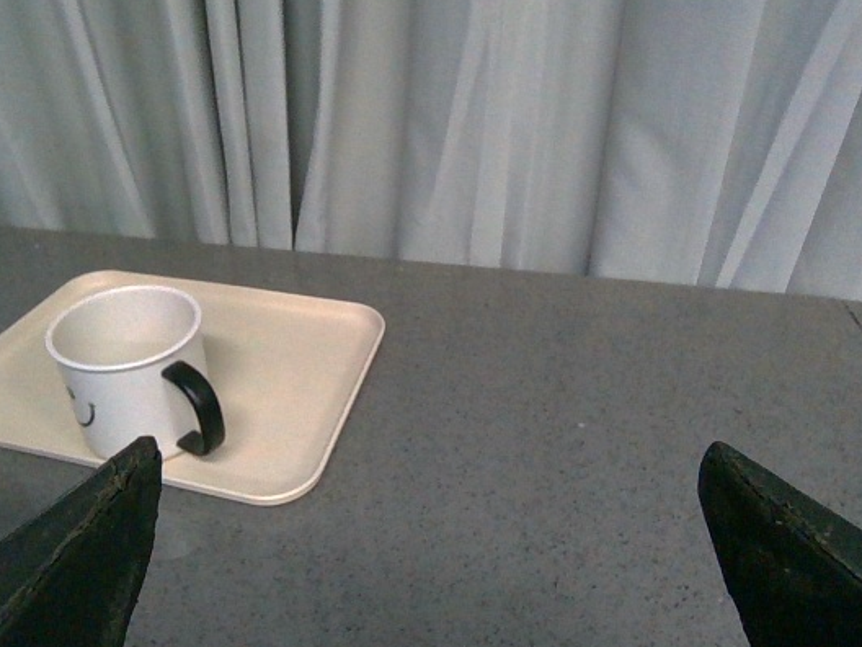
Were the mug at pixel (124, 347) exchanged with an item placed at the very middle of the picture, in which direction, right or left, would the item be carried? Left
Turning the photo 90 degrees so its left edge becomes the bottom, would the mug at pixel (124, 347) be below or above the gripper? Below
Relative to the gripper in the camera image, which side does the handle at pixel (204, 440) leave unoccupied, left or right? Right
